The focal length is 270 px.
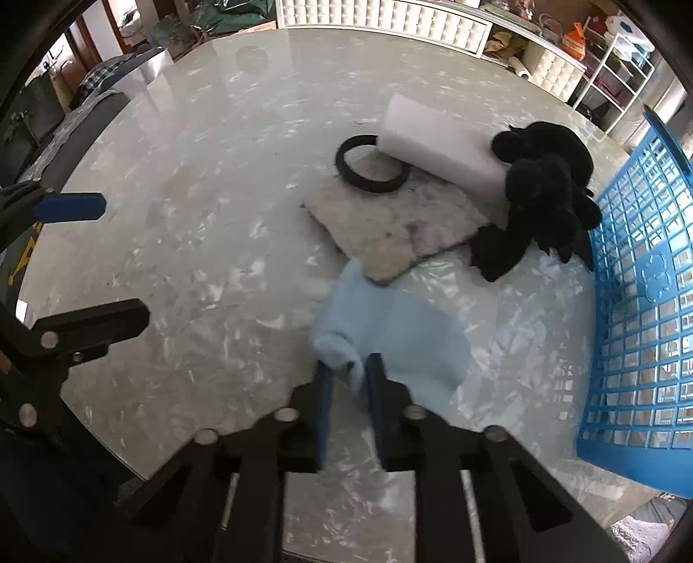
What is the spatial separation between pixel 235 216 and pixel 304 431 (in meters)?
0.104

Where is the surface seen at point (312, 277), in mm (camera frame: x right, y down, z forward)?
(-15, -7, 112)

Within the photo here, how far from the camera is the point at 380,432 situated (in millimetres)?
71

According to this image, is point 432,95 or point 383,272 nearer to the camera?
point 383,272

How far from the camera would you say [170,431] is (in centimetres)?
8.9

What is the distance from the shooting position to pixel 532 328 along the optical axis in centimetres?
10.7

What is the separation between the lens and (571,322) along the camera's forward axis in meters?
0.109

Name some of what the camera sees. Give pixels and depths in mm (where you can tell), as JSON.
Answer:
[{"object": "white foam block", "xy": [436, 138]}, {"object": "black plush toy", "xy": [542, 195], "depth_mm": 92}, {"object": "black ring", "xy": [370, 164]}, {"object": "light blue cloth", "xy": [390, 328], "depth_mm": 105}, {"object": "blue plastic basket", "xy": [642, 281]}]

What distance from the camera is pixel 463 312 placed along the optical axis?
109mm

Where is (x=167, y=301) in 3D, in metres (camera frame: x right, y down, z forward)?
(-0.088, 0.003, 0.107)

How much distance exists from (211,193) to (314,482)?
15.0cm

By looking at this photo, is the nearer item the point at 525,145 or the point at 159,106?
the point at 525,145

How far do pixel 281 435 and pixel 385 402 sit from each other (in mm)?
36

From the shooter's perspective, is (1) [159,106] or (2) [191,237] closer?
(2) [191,237]

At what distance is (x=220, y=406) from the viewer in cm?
9.4

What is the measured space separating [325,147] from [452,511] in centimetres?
16.7

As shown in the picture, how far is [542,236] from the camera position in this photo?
10.3 centimetres

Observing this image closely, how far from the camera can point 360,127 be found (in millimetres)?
142
